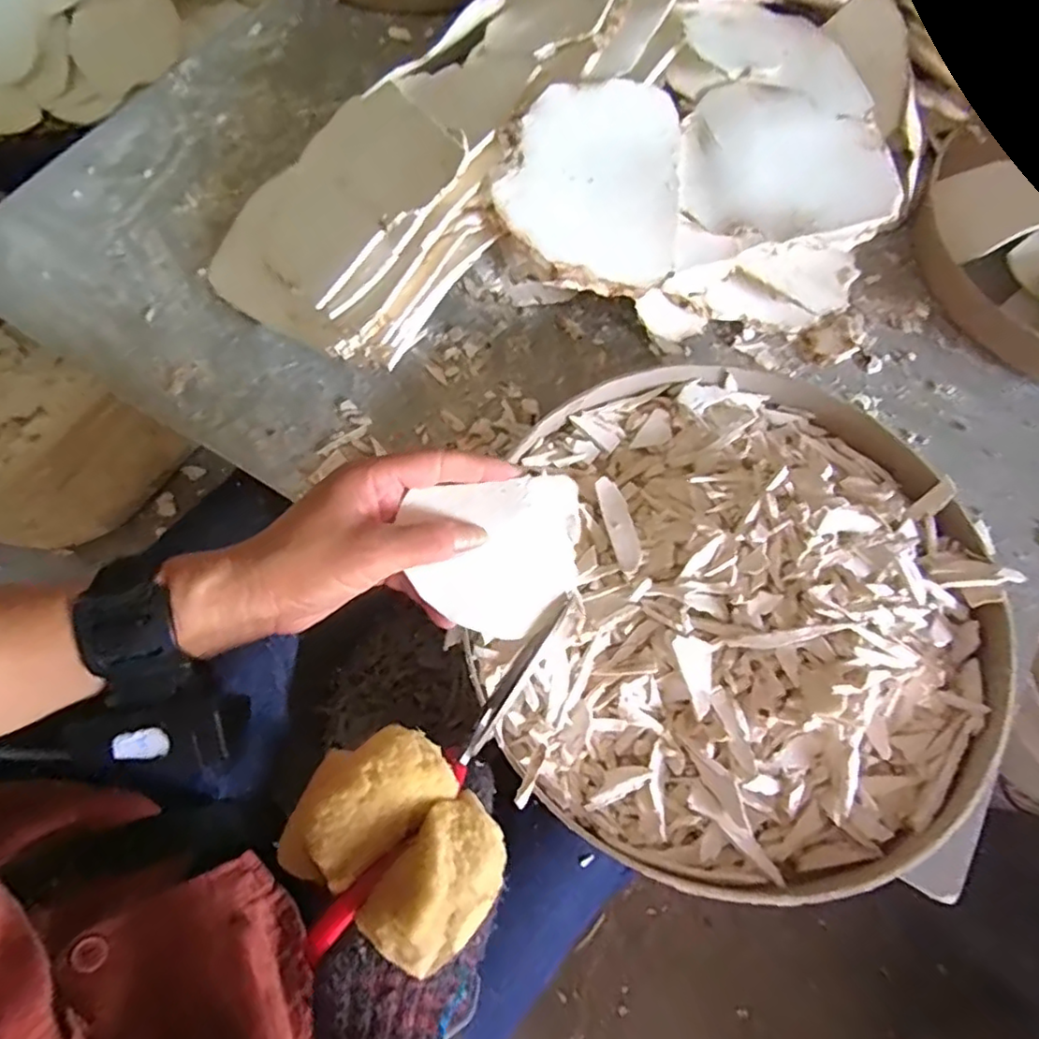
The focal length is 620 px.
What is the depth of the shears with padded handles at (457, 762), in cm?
25.8
